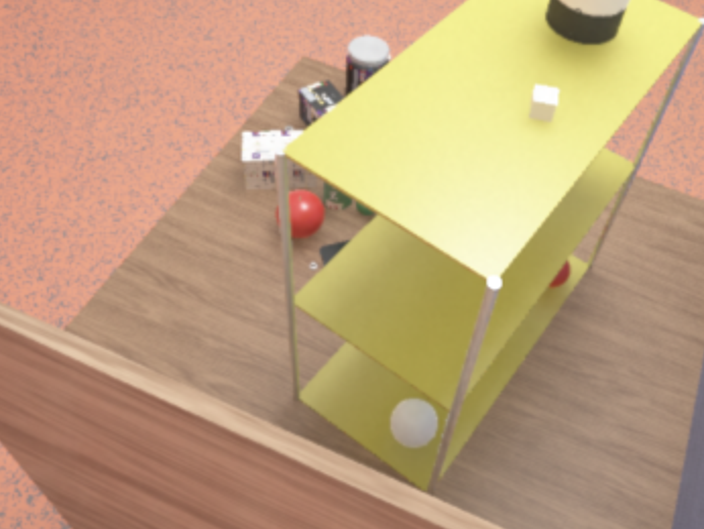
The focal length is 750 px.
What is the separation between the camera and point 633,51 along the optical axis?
811mm

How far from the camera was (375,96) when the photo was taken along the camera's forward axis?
29.55 inches

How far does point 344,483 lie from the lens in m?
0.668

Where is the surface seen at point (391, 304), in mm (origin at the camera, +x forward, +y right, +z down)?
(909, 49, 48)

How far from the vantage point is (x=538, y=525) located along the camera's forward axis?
101.5 cm

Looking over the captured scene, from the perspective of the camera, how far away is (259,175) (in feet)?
4.349

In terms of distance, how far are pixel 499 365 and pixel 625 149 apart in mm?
1860

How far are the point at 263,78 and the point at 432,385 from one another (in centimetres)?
224.5

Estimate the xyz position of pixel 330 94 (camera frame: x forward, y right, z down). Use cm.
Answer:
(140.5, -4.0, -32.1)

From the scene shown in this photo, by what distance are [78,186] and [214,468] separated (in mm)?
1941

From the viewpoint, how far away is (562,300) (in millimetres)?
1224

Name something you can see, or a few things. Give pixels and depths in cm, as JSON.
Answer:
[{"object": "box", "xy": [263, 161], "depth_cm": 129.7}, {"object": "ball", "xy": [414, 422], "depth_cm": 102.7}]

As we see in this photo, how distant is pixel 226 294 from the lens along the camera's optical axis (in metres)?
1.224

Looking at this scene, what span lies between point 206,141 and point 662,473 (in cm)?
201.5

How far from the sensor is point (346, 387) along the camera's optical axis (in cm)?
112.6
